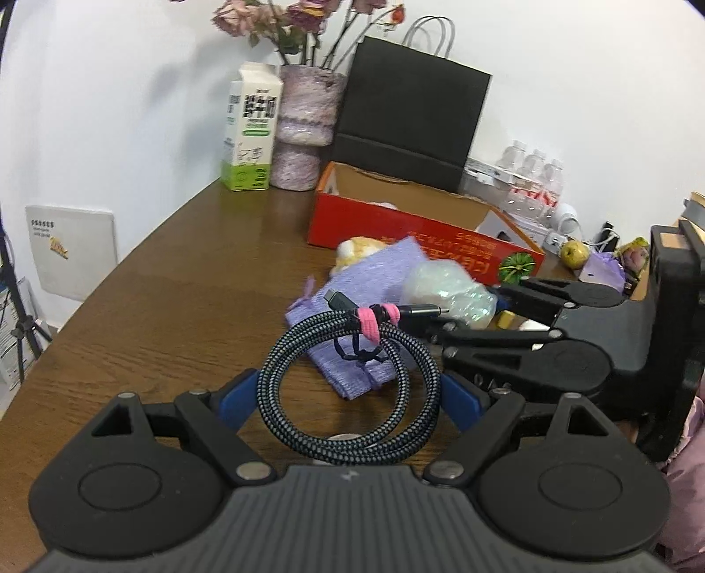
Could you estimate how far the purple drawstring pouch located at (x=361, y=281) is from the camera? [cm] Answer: I'd say 26.1 centimeters.
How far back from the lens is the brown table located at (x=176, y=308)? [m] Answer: Approximately 0.256 meters.
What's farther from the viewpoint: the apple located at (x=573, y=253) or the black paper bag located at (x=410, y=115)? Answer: I'd go with the apple.
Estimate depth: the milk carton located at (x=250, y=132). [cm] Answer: Estimated at 48.7 centimeters.
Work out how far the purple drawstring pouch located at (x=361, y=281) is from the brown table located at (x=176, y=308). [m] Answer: Roughly 0.160 meters in a straight line.
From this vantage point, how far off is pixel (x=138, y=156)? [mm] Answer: 629 millimeters or so.
